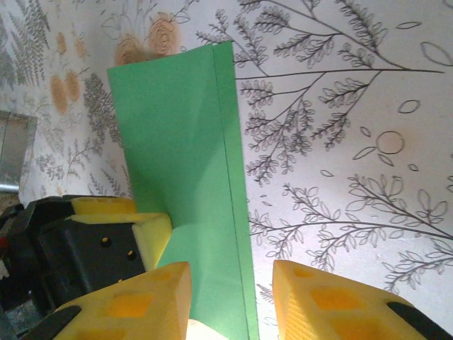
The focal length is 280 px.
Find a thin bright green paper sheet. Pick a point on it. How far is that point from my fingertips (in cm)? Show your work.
Where the fingertips would meet: at (232, 275), depth: about 9.3 cm
Thin bright green paper sheet: at (175, 102), depth: about 17.2 cm
Forward = object depth - fingertip depth = 17.2 - 9.3 = 7.9 cm
Right of the fingertips: about -3.4 cm
Down from the fingertips: about -7.7 cm
Total distance = sqrt(forward^2 + right^2 + down^2) = sqrt(7.9^2 + (-3.4)^2 + (-7.7)^2) = 11.5 cm
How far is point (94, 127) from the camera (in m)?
0.256
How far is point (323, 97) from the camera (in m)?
0.114
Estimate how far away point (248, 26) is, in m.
0.128
